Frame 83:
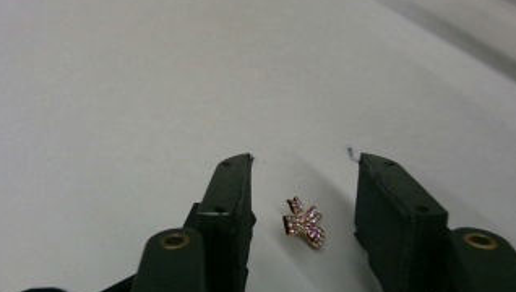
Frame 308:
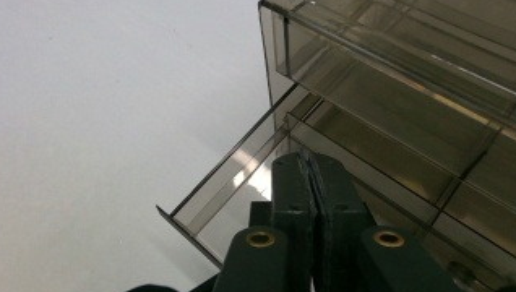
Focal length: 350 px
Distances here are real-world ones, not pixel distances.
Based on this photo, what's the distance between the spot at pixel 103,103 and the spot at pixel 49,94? Looks like 4.2 cm.
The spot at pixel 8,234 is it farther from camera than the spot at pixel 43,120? Nope.
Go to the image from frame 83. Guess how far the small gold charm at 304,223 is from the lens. It's about 11.9 cm away.
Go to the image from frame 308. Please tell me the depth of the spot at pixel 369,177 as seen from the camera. The spot at pixel 369,177 sits about 14.4 cm away.
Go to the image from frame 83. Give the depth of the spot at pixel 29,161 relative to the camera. Maybe 15.6 cm.
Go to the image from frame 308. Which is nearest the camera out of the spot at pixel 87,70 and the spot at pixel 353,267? That's the spot at pixel 353,267.
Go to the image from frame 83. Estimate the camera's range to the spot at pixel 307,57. 15.8 cm or so.
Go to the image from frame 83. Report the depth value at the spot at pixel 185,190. Estimated at 13.5 cm.
